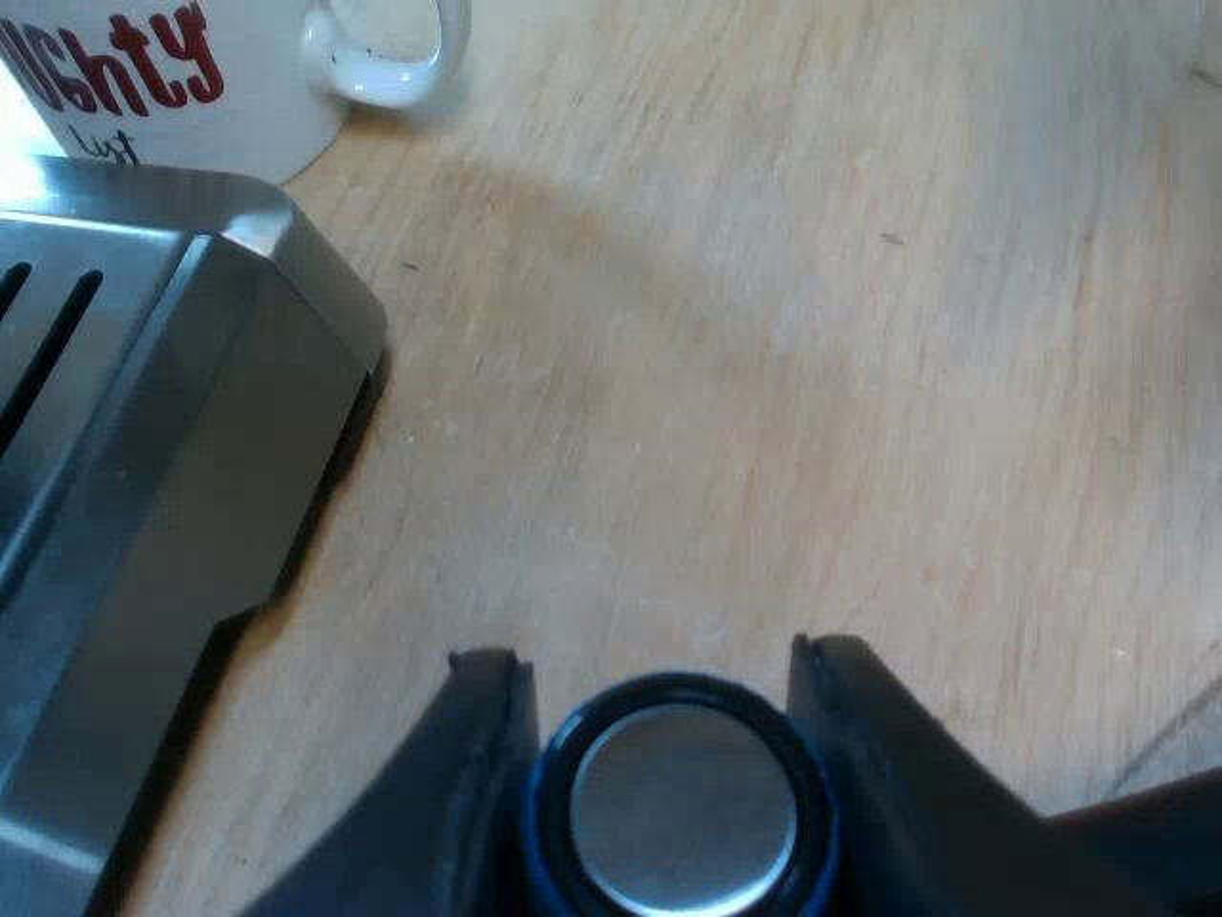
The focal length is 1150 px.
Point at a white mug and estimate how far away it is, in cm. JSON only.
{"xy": [193, 85], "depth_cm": 23.0}
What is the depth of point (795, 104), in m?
0.27
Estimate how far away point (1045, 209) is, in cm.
24.6
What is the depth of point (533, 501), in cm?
22.3
